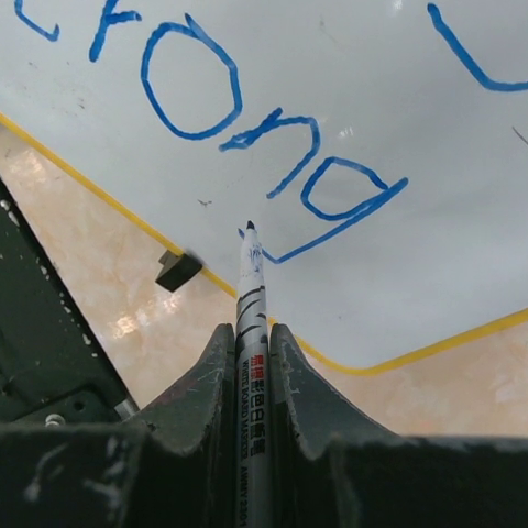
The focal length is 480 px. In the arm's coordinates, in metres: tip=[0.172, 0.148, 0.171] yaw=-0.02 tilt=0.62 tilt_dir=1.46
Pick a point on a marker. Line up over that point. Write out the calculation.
Marker: pixel (252, 365)
Where the gripper would land: (246, 239)
Error right in the image: about -0.004 m
Error up in the image: about 0.010 m, after correcting for the viewing angle (in raw pixels, the point is below the landing spot)
Image right, in the arm's axes = (cos(yaw), sin(yaw)) = (cos(-0.02), sin(-0.02)) = (1.000, -0.020)
Image up, in the arm's axes = (-sin(yaw), cos(yaw)) = (0.020, 1.000)
Move = error right * image right + error up * image up = -0.004 * (1.000, -0.020) + 0.010 * (0.020, 1.000) = (-0.004, 0.010) m
New position = tip + move = (0.172, 0.148) + (-0.004, 0.010) = (0.168, 0.158) m
Length of the move = sqrt((-0.004)^2 + 0.010^2) = 0.011 m
Lined up before the move (within 0.02 m)? 0.011 < 0.02, so yes
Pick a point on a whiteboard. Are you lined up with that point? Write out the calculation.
Whiteboard: pixel (470, 153)
Where the gripper would land: (246, 239)
Error right in the image: about 0.072 m
Error up in the image: about 0.055 m
Image right, in the arm's axes = (cos(yaw), sin(yaw)) = (cos(-0.02), sin(-0.02)) = (1.000, -0.020)
Image up, in the arm's axes = (-sin(yaw), cos(yaw)) = (0.020, 1.000)
Move = error right * image right + error up * image up = 0.072 * (1.000, -0.020) + 0.055 * (0.020, 1.000) = (0.073, 0.054) m
New position = tip + move = (0.172, 0.148) + (0.073, 0.054) = (0.245, 0.202) m
Length of the move = sqrt(0.073^2 + 0.054^2) = 0.091 m
Lined up (within 0.02 m)? 0.091 >= 0.02, so no
